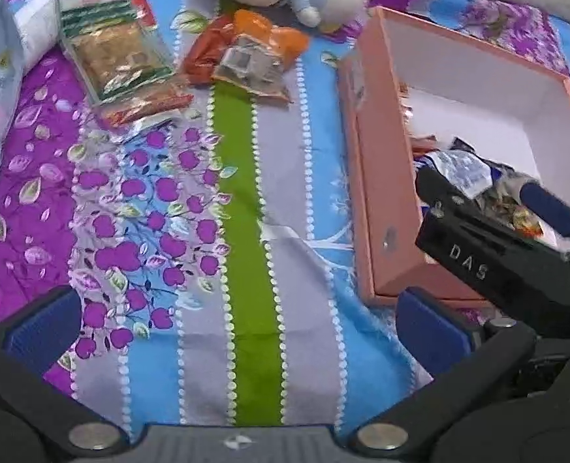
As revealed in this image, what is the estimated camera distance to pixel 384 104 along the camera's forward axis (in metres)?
0.480

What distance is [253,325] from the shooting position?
441 millimetres

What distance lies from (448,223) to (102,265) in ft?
0.998

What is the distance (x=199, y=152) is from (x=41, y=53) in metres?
0.204

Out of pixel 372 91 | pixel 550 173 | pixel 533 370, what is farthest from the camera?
pixel 550 173

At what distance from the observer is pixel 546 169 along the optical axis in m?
0.655

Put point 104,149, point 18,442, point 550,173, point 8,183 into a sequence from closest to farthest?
point 18,442 < point 8,183 < point 104,149 < point 550,173

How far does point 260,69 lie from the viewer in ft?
1.722

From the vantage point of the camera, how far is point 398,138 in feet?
1.469

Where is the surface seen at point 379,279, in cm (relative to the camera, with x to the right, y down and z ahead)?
(8.9, 4.6, 45.5)

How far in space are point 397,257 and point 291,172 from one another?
6.23 inches

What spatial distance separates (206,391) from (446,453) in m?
0.374

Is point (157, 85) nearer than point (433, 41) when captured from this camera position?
Yes

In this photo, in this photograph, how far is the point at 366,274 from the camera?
1.563ft

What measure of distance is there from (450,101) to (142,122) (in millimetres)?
435

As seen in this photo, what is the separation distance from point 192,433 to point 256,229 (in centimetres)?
42.2

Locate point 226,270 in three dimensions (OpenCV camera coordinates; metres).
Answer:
(-0.053, 0.037, 0.452)

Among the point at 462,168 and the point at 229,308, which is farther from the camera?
the point at 462,168

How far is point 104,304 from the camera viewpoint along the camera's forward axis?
0.398 m

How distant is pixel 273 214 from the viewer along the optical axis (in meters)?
0.488

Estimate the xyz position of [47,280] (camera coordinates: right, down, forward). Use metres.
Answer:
(-0.204, 0.047, 0.387)

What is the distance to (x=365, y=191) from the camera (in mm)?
505

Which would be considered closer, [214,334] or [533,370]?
[533,370]
